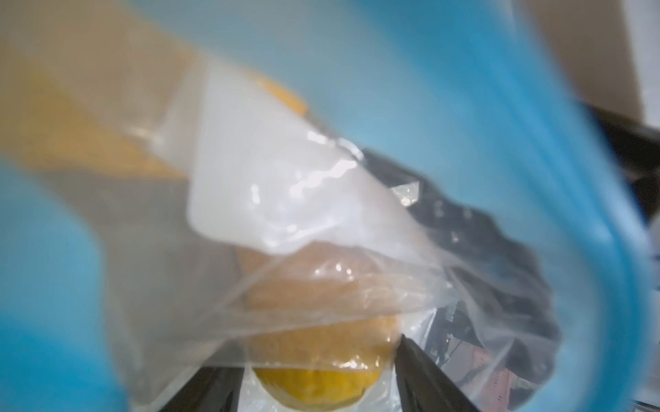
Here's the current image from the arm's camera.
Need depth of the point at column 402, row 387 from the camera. 85 mm
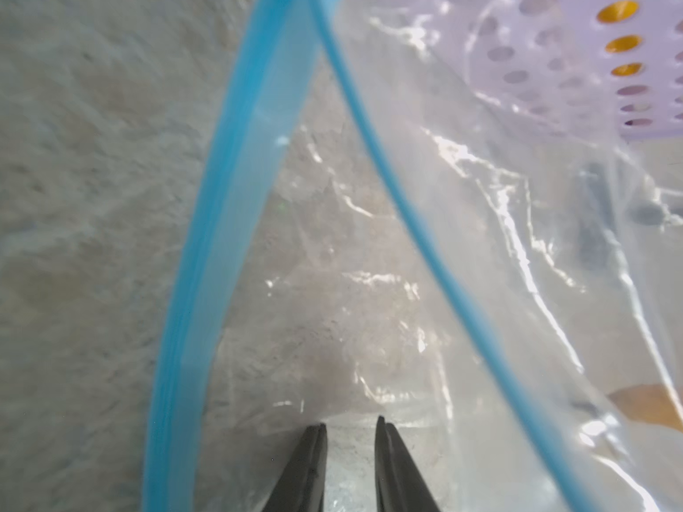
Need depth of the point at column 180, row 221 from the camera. 64 mm
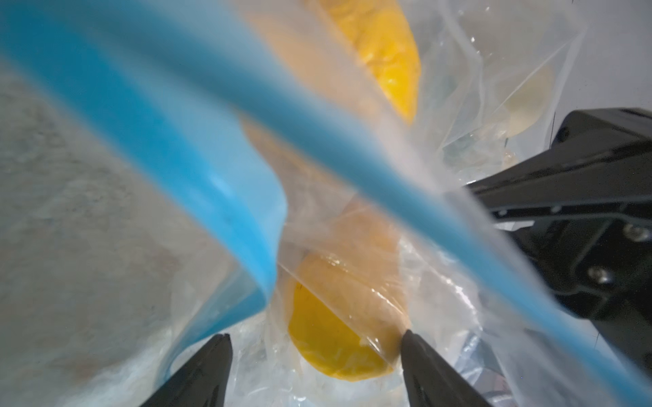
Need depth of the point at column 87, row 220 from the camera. 80 mm
